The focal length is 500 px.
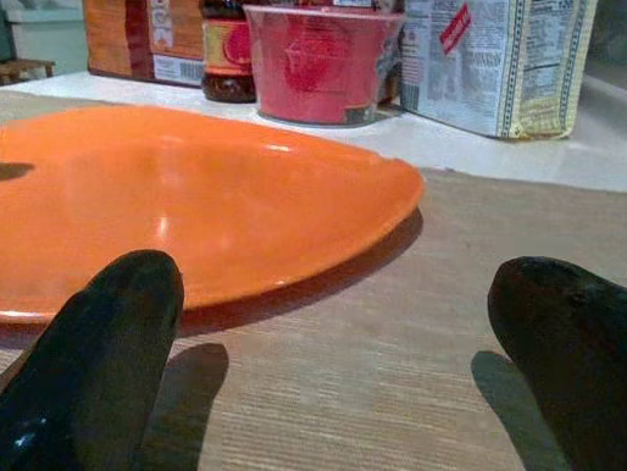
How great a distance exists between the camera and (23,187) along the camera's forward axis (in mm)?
216

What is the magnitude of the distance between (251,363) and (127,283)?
0.180 feet

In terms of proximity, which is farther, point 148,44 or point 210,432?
point 148,44

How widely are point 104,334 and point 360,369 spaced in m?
0.076

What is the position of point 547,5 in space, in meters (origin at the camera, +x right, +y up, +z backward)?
(0.167, 0.165, -0.350)

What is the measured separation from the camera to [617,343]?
0.226 ft

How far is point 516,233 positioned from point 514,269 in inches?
5.15

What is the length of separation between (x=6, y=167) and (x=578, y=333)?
25.4 centimetres

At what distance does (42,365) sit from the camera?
0.202 feet

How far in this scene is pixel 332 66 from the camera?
368 millimetres

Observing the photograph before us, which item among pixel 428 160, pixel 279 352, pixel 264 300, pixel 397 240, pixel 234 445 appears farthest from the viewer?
pixel 428 160

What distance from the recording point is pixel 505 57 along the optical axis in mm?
359

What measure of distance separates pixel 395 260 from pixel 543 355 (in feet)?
0.325

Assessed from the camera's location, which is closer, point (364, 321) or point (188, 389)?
point (188, 389)

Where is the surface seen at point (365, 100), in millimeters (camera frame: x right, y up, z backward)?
(42, 109, -395)

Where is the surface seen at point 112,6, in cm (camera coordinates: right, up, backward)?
(-21.2, 24.1, -50.4)

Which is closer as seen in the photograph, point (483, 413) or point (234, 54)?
point (483, 413)

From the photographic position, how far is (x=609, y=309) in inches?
2.90

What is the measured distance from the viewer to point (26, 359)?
2.59 inches

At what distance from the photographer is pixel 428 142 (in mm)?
373

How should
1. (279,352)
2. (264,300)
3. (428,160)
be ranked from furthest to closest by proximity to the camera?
(428,160) → (264,300) → (279,352)

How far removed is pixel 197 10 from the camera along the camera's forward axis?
1.577 ft

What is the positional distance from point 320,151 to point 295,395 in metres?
0.182
